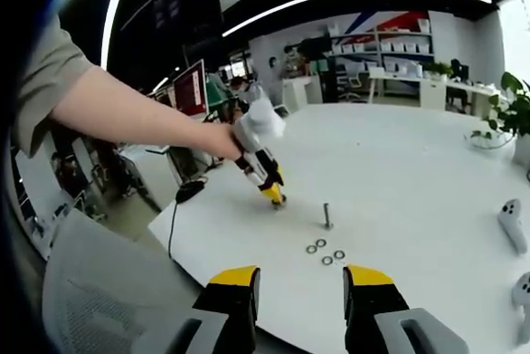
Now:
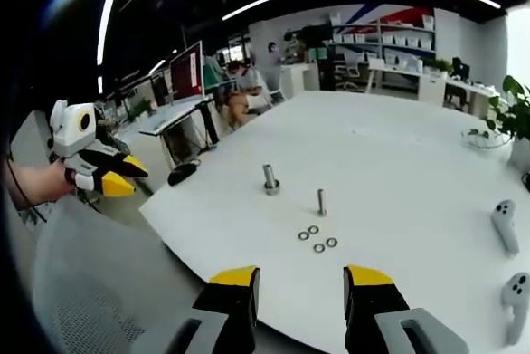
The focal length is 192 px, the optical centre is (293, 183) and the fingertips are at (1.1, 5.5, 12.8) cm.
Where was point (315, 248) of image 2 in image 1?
[323, 260]
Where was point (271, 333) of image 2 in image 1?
[278, 344]
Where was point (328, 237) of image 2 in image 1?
[336, 250]
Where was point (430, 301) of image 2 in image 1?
[439, 307]
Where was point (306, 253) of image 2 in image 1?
[313, 267]
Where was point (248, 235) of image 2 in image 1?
[256, 250]
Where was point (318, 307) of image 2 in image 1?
[325, 317]
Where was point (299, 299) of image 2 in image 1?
[306, 310]
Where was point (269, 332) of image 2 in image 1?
[277, 343]
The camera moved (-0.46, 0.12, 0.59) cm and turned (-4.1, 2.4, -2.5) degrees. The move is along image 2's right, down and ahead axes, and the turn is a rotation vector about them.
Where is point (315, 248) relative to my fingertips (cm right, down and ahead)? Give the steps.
Match in image 1: (323, 260)
Lens distortion: small
With the camera's turn undone = (323, 260) rotated by (4.1, -2.4, 2.5) degrees = (311, 245)
Parallax in x = 311 - 315 = -4 px, too small to triangulate
Depth ≈ 29.7 cm
Right of the camera ≈ 3.6 cm
Down from the camera ≈ 10.4 cm
Offset = (right, down, depth) - fingertips = (3.6, 10.4, 29.7) - (1.1, 5.5, 12.8) = (2.5, 4.9, 16.9) cm
Between the fingers? no
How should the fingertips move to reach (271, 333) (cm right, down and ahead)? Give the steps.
Match in image 1: (278, 344)
Lens distortion: too large to triangulate
Depth ≈ 19.9 cm
Right of the camera ≈ -2.9 cm
Down from the camera ≈ 20.2 cm
Offset = (right, down, depth) - fingertips = (-2.9, 20.2, 19.9) - (1.1, 5.5, 12.8) = (-4.0, 14.7, 7.1) cm
Between the fingers? no
